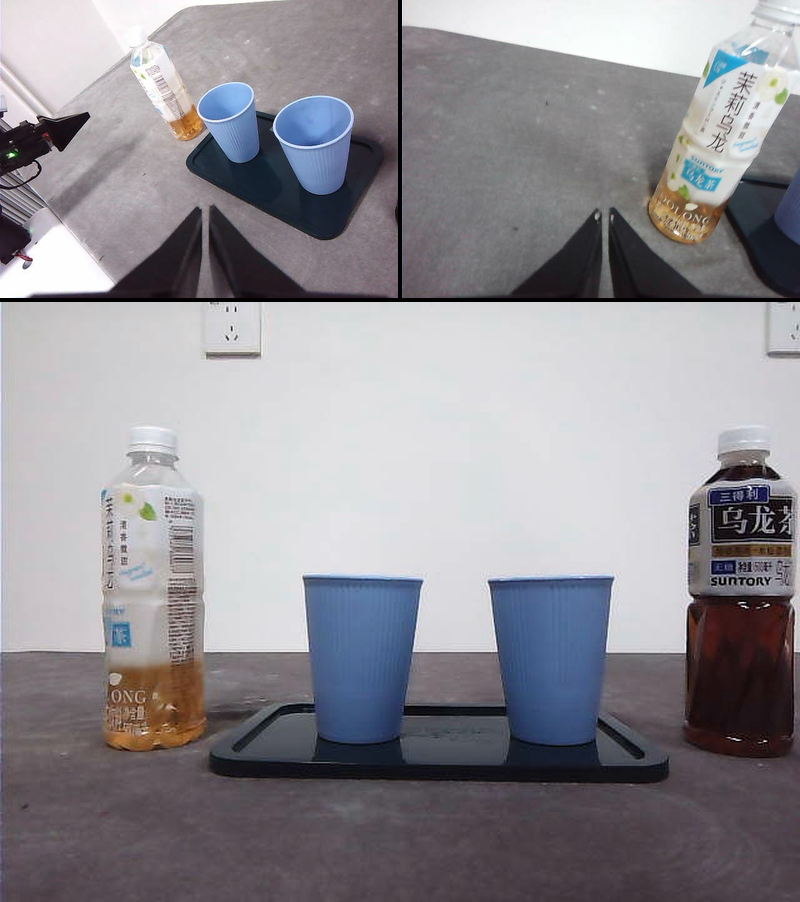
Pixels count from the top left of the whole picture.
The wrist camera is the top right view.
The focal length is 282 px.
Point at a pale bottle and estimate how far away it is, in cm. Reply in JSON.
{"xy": [713, 137], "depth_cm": 21.0}
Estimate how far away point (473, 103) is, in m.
0.406
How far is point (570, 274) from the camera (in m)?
0.074
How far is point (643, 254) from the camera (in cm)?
8.3
